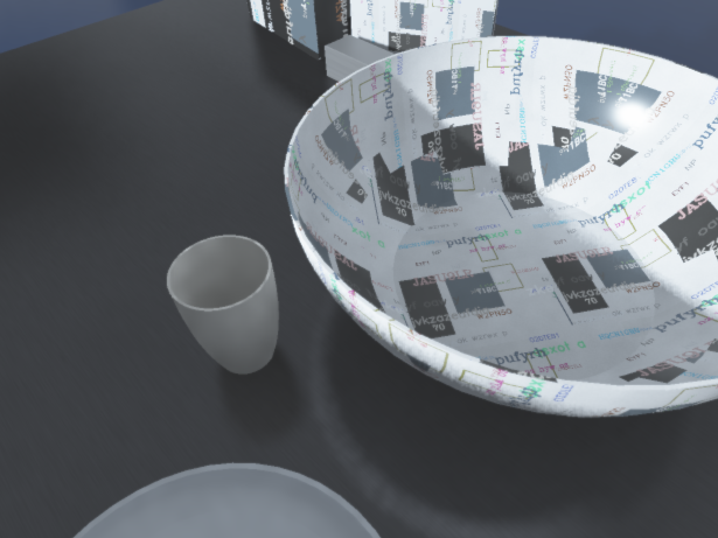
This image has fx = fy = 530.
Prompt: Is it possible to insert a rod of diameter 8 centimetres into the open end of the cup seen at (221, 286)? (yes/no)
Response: No.

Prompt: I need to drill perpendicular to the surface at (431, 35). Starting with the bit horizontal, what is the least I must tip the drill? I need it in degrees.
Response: About 0 degrees.

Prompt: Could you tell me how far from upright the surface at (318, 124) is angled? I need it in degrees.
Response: About 8 degrees.

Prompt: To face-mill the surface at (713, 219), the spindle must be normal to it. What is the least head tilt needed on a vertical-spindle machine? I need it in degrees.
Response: About 52 degrees.

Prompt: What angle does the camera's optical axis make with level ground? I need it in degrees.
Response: About 47 degrees.

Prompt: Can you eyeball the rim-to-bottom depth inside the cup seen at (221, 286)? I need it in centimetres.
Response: About 6 centimetres.

